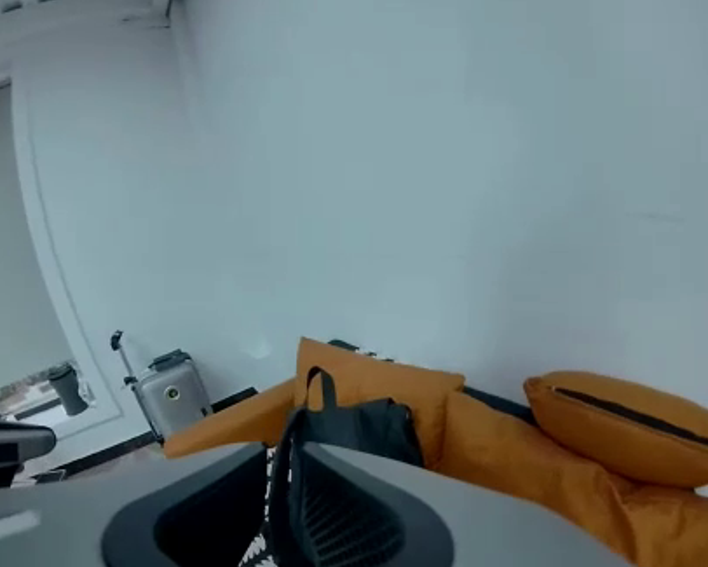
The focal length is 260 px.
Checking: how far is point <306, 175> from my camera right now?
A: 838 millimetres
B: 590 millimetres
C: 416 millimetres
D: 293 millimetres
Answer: A
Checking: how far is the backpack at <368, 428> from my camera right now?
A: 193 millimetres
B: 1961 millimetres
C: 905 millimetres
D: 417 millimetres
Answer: D
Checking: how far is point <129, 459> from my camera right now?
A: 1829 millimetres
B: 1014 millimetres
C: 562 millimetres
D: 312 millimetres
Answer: B
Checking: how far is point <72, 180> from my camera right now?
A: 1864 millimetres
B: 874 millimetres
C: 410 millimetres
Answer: B
